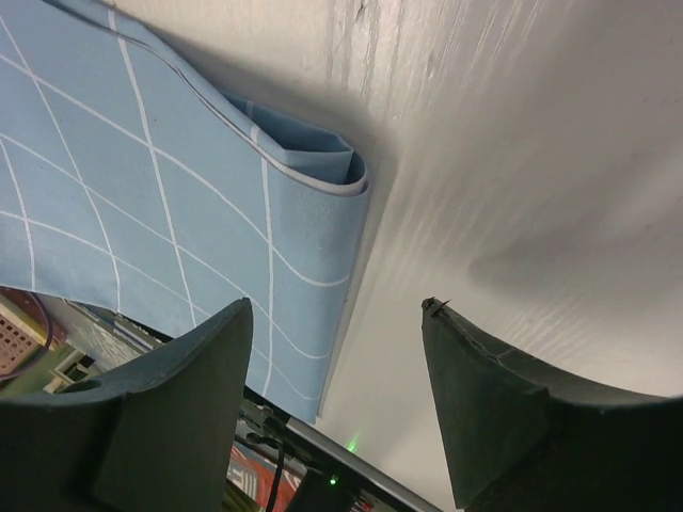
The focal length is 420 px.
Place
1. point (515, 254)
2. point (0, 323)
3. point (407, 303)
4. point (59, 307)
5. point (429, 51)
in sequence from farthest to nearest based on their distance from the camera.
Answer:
point (0, 323)
point (59, 307)
point (407, 303)
point (515, 254)
point (429, 51)

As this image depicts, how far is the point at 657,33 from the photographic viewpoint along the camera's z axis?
0.269 feet

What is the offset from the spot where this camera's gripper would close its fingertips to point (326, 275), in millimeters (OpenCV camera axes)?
(-5, -9, 25)

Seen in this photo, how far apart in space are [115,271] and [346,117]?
0.307 m

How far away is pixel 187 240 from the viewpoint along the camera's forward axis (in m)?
0.254

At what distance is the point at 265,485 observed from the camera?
0.757m

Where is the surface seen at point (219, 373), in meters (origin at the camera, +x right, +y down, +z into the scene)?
(-0.032, 0.030, 0.107)

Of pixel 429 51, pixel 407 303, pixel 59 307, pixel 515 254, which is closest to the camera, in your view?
pixel 429 51

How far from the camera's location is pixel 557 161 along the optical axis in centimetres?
10.9

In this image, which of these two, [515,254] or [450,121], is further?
[515,254]

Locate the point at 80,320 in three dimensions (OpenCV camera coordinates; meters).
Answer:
(-0.425, 0.103, 0.672)

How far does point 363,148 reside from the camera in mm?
139

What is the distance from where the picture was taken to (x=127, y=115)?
0.634 feet

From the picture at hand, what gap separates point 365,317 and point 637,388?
0.379ft

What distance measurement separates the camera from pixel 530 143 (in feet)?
0.359

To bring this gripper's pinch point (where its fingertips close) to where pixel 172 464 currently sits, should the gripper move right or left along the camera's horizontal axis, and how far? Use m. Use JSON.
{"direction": "left", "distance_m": 0.030}

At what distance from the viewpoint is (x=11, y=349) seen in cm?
99.7

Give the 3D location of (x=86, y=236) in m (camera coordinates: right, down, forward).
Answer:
(-0.211, -0.018, 0.343)

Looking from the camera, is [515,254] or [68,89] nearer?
[515,254]

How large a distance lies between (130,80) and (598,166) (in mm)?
174

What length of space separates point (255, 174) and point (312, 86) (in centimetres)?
4.3

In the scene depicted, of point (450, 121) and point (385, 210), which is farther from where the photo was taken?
point (385, 210)

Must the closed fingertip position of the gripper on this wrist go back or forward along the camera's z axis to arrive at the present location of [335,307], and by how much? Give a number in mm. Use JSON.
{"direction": "forward", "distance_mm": 52}

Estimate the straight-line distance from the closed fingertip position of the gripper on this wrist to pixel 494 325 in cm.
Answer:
6.7

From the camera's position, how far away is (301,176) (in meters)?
0.141

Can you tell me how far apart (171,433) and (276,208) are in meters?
0.101

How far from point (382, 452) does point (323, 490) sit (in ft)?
0.414
